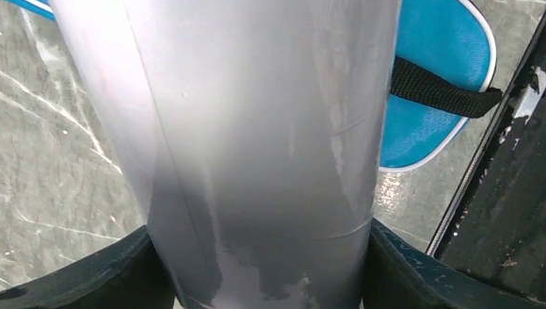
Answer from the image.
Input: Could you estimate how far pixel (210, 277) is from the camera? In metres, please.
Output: Roughly 0.095 metres
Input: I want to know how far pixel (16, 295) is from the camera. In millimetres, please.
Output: Roughly 75 millimetres
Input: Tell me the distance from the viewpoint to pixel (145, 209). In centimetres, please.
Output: Roughly 9.1 centimetres
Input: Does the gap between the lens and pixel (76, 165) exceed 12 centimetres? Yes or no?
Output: Yes
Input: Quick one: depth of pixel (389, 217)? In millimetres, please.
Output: Roughly 256 millimetres
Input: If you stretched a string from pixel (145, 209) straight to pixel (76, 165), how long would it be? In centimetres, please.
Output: Roughly 20.0 centimetres
